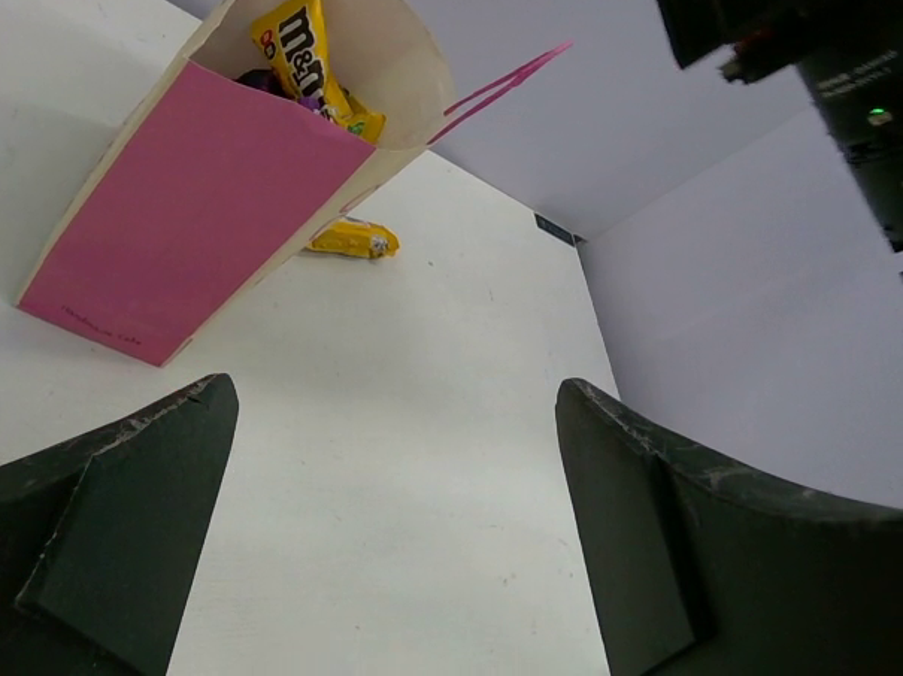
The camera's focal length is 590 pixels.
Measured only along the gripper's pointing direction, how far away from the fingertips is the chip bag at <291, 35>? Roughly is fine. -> About 33 cm.
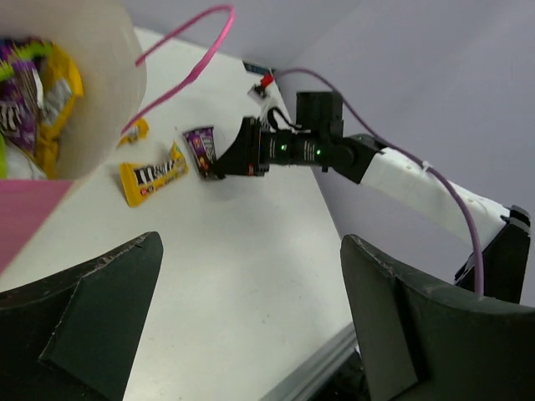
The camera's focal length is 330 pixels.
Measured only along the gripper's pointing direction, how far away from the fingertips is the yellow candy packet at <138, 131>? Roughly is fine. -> About 33 cm.
